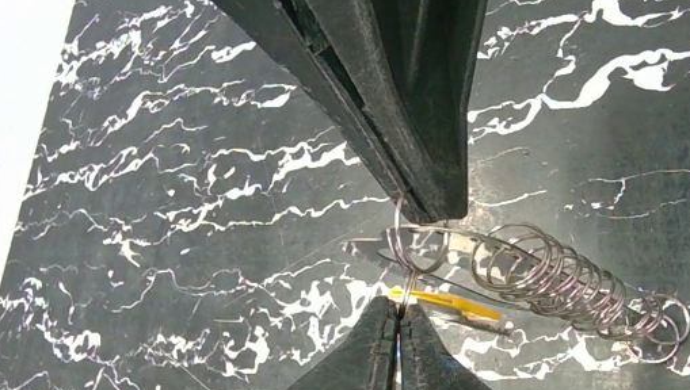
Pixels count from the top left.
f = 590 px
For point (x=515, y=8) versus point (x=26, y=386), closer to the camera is point (x=515, y=8).
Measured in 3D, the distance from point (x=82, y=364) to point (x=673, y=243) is 0.457 m.
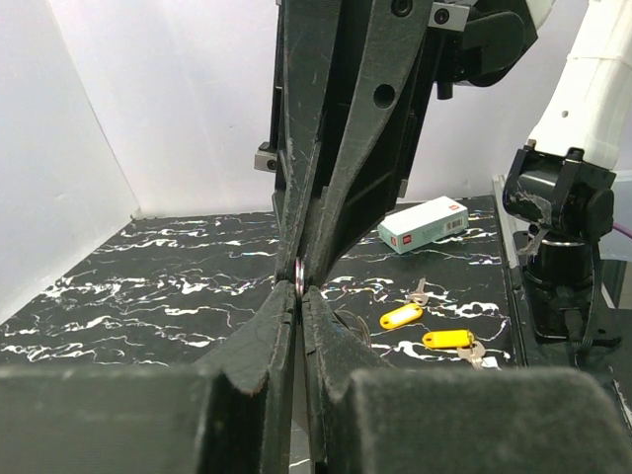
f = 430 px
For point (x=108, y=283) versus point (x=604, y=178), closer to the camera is point (x=604, y=178).
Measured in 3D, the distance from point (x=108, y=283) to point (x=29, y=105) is 0.334 m.
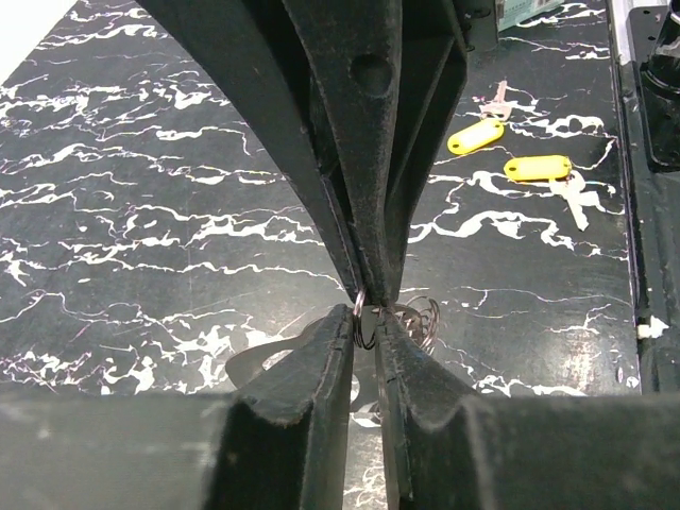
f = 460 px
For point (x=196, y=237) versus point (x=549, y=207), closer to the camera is point (x=549, y=207).
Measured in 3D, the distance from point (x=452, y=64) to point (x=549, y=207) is 0.231 m.
